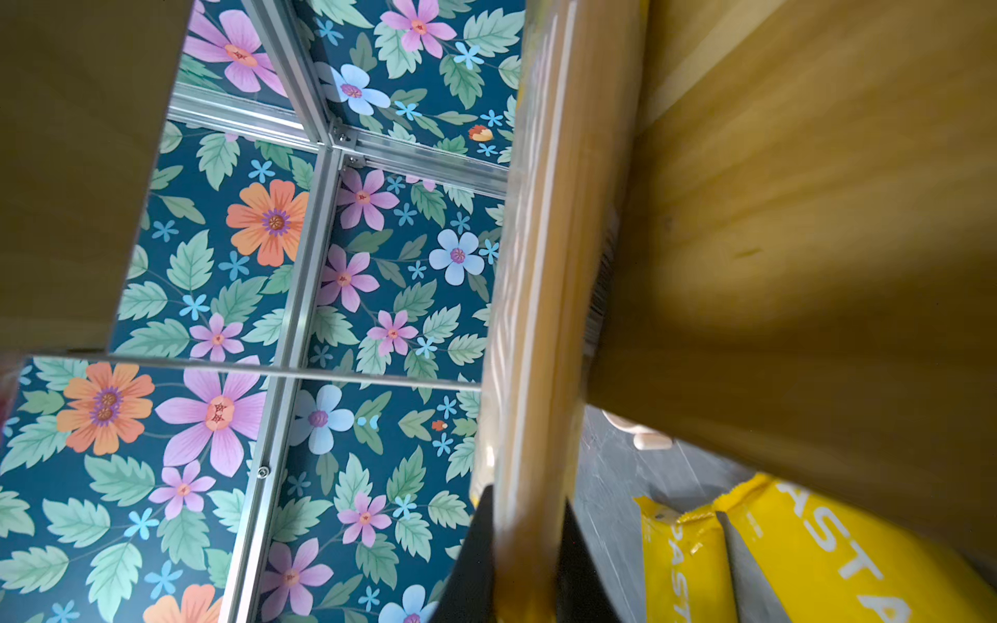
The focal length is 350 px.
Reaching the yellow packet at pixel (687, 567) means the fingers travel 0.113 m to the right, 0.168 m down and 0.071 m forward.
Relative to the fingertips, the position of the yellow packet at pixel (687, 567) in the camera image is lower.
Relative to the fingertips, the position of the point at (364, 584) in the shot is lower.
